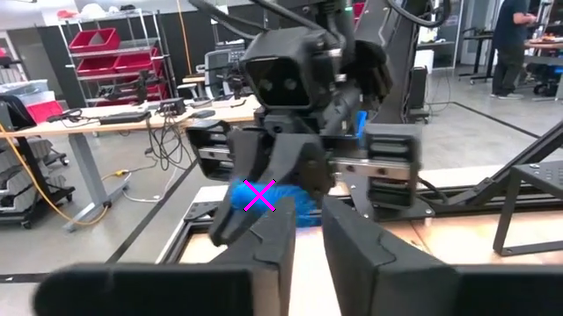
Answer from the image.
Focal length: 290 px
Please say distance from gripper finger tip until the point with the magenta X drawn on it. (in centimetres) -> Right now, the point with the magenta X drawn on it is 6 centimetres from the gripper tips.
